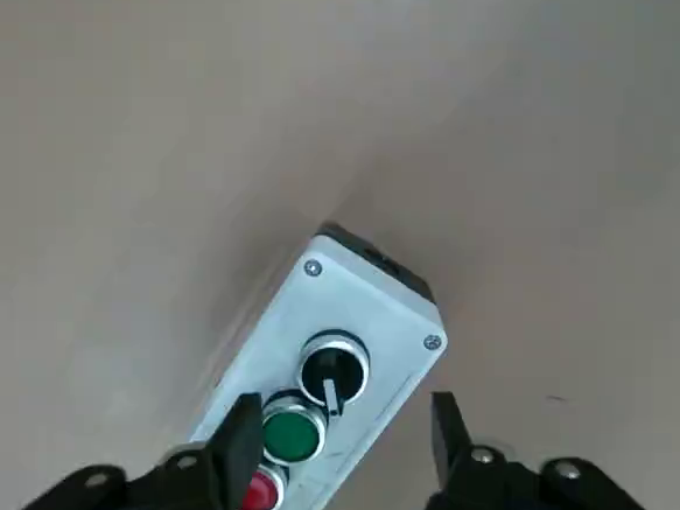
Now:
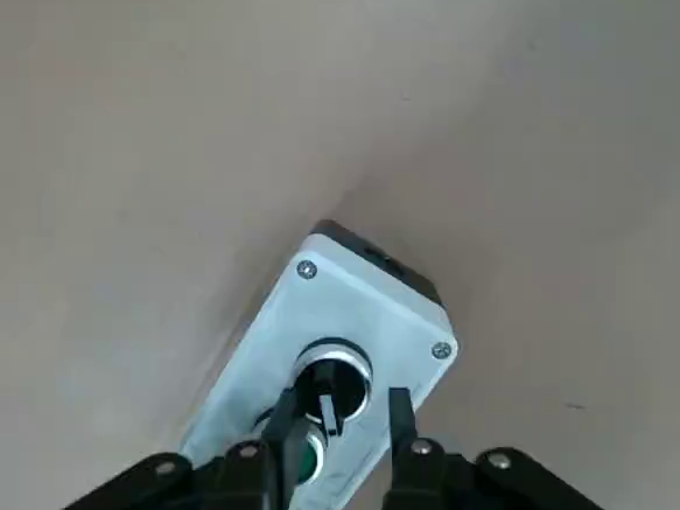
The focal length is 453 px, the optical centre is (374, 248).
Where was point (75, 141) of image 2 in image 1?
[96, 145]
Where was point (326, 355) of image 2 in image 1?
[328, 344]
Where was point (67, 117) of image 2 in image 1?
[89, 122]
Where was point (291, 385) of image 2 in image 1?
[297, 371]
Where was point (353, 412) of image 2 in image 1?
[353, 396]
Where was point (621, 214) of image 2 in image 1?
[600, 219]
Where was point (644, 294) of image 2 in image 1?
[620, 294]
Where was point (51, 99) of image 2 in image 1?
[75, 106]
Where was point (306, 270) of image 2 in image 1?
[312, 268]
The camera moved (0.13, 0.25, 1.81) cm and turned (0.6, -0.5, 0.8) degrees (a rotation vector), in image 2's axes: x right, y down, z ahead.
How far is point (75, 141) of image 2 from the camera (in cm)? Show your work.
Same point in image 1: (96, 145)
Lens distortion: small
Corrected for the turn = (96, 145) rotated by (-0.6, 0.5, -0.8) degrees = (101, 154)
Disparity in x = 101 - 75 = 26 px
Pixels from centre = 101 - 374 = -273 px
Depth = (focal length * move right - pixels from centre * move ahead) / disparity = (453 * 0.13 - (-273) * 1.81) / 26 = (58.89 - (-494.13)) / 26 = 553.02 / 26 = 21.3 cm
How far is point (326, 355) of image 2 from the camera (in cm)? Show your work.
Same point in image 1: (328, 344)
Lens distortion: small
Corrected for the turn = (328, 344) rotated by (-0.6, 0.5, -0.8) degrees = (333, 349)
Disparity in x = 333 - 326 = 7 px, too small to triangulate
Estimated depth ~ 15.6 cm
